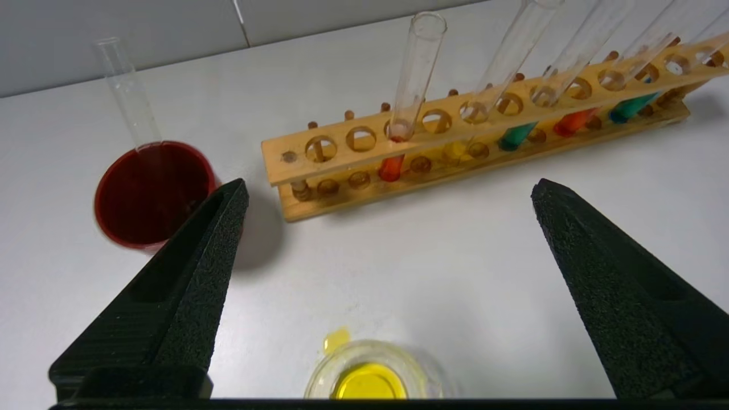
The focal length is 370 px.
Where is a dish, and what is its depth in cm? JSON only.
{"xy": [370, 376], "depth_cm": 28.7}
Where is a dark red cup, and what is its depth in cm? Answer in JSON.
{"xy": [151, 193], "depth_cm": 29.3}
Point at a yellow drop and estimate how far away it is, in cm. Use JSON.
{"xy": [335, 339], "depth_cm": 30.1}
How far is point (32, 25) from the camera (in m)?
0.336
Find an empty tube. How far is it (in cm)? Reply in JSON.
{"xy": [127, 91], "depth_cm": 39.1}
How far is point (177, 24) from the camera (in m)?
0.370
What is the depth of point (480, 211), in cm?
34.5
